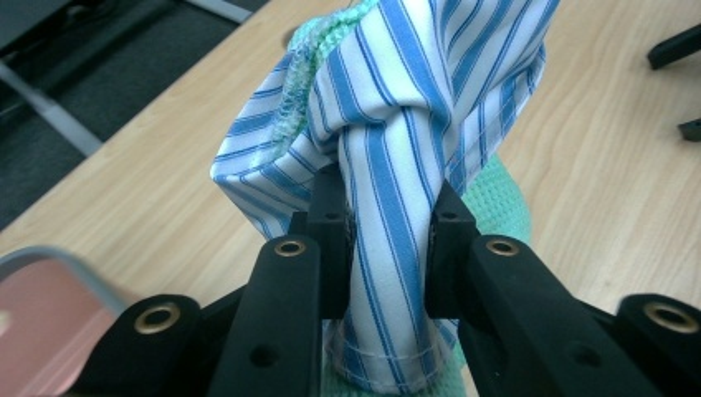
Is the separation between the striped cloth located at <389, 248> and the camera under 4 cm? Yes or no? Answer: no
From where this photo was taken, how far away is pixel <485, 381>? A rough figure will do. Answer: 7 cm
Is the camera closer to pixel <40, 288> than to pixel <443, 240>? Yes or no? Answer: no
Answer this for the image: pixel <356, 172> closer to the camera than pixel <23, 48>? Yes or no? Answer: yes
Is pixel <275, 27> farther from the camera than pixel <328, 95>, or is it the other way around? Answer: pixel <275, 27>
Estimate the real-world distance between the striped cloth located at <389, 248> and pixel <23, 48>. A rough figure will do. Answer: 198 cm
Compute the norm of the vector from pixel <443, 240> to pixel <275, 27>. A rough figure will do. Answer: 40 cm
